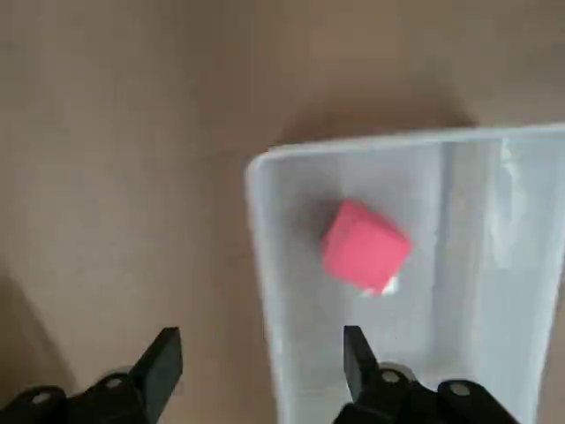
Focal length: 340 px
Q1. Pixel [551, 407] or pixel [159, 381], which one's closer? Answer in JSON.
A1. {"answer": "pixel [159, 381]"}

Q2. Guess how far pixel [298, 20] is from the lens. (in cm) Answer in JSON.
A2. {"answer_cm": 30.0}

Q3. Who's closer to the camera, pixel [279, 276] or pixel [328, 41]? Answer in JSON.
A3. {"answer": "pixel [328, 41]"}

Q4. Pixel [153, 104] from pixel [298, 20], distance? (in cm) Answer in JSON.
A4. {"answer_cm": 15.3}

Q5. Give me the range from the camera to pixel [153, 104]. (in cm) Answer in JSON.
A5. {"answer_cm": 32.0}

